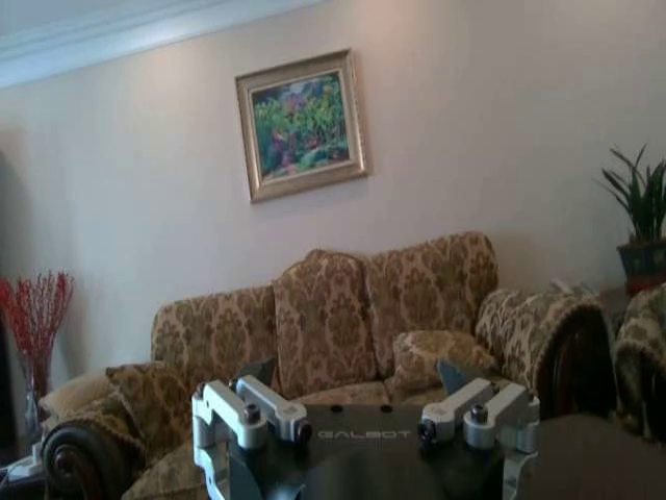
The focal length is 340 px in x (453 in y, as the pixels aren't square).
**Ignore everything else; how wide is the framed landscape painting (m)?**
~0.77 m

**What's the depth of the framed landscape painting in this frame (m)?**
~2.24 m

